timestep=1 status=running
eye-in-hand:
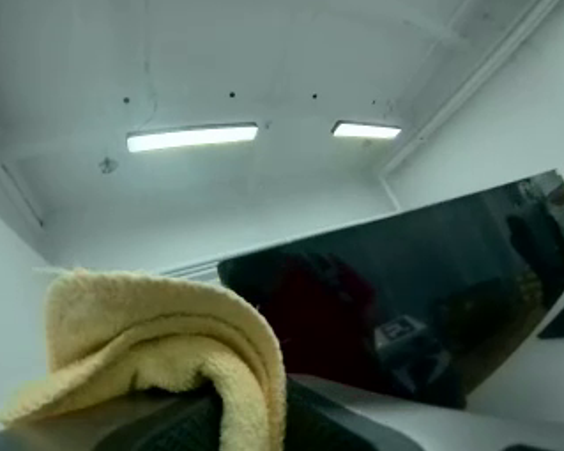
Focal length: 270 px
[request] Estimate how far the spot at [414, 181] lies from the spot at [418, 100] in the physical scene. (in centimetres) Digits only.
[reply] 132
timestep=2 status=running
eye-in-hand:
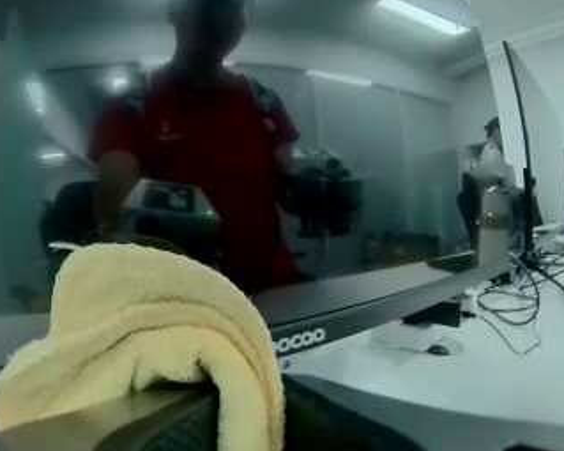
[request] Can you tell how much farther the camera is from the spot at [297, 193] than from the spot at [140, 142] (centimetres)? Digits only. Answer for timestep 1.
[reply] 210
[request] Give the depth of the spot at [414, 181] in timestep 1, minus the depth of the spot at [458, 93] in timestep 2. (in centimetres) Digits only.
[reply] 105
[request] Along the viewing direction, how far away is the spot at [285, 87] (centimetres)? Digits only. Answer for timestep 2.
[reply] 356
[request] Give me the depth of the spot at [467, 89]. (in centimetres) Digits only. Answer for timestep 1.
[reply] 315
